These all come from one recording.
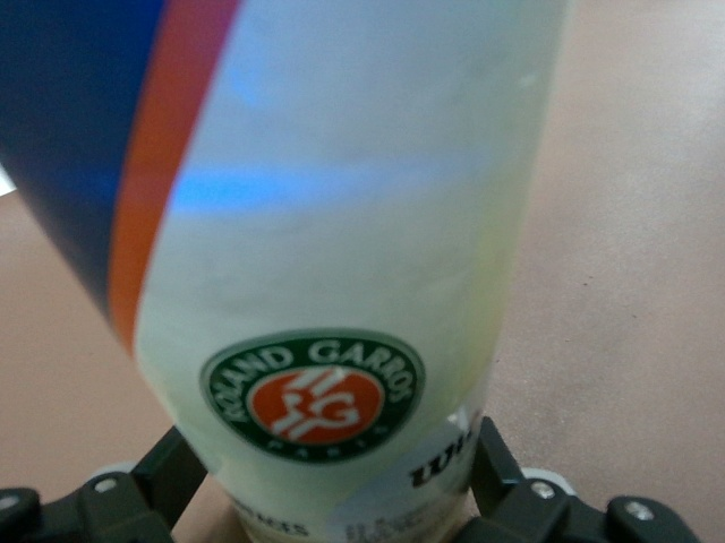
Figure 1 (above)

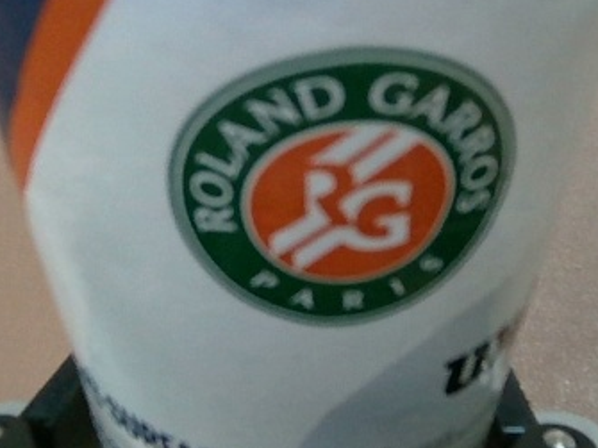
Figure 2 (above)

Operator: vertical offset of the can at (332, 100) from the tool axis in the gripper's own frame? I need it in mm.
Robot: 73 mm up
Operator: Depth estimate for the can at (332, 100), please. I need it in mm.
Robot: 61 mm
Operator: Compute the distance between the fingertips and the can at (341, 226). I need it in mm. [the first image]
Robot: 120 mm
